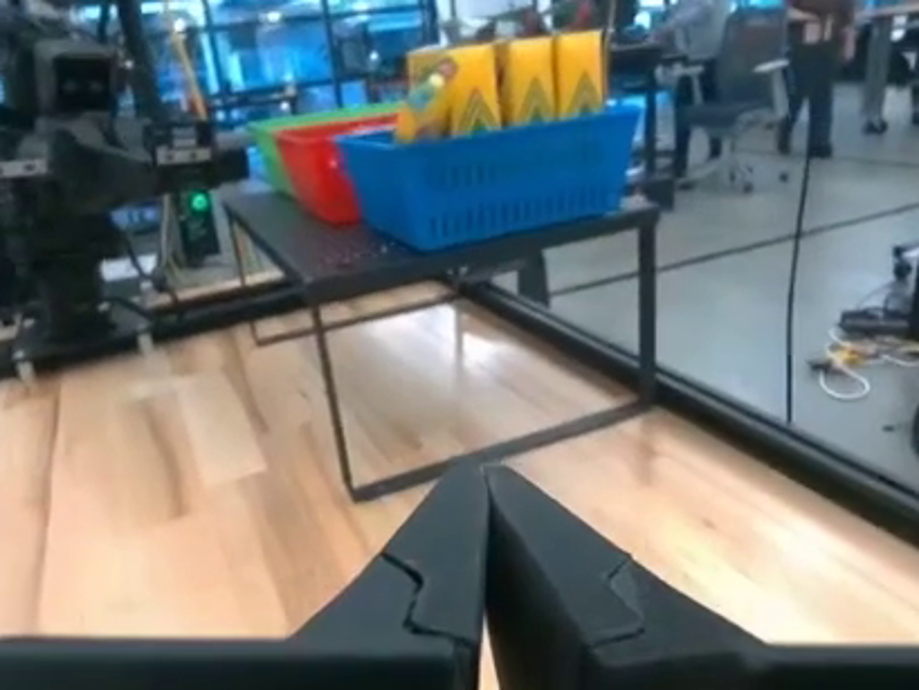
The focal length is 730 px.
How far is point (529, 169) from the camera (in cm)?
38.0
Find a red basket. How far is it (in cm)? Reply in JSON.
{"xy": [306, 142], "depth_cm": 45.7}
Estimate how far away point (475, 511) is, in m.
0.087
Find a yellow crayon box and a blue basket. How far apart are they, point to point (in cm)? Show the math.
Yellow crayon box: at (576, 46), depth ≈ 38.6 cm
Blue basket: at (486, 185), depth ≈ 37.5 cm
Gap across the image ≈ 9.2 cm
Depth gap = 38.6 - 37.5 = 1.1 cm
Straight-line distance = √(gap across the image² + depth gap²) = √(9.2² + 1.1²) = 9.3 cm
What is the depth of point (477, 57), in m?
0.362
